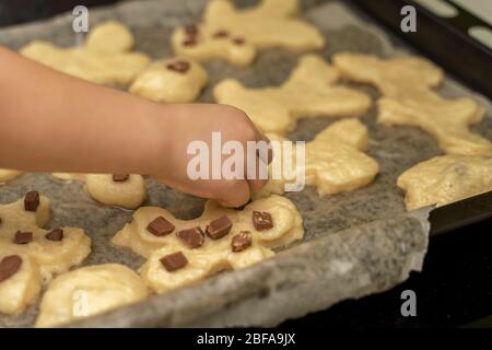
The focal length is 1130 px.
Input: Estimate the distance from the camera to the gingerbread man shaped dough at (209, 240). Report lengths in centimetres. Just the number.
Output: 53.5
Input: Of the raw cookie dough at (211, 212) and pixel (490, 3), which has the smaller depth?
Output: raw cookie dough at (211, 212)
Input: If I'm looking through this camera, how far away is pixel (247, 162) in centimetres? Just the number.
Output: 54.3
